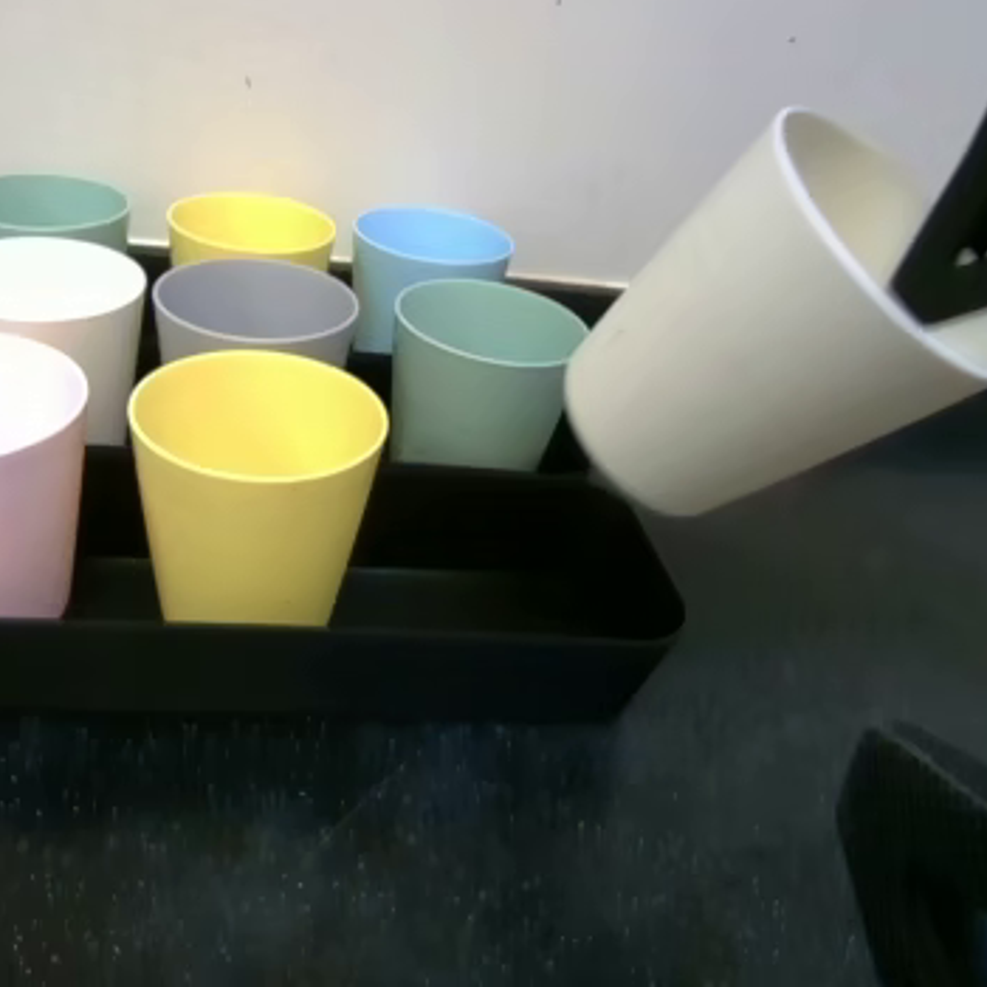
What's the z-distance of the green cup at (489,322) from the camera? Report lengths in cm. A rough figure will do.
Approximately 40 centimetres
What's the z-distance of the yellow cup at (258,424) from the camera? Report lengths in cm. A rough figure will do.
Approximately 31 centimetres
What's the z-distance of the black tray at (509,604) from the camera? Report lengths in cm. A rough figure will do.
Approximately 35 centimetres
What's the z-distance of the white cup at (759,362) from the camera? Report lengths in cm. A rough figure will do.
Approximately 20 centimetres
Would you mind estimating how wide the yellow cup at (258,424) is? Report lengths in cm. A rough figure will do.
Approximately 7 centimetres
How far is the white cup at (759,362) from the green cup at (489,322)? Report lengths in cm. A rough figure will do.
Approximately 20 centimetres
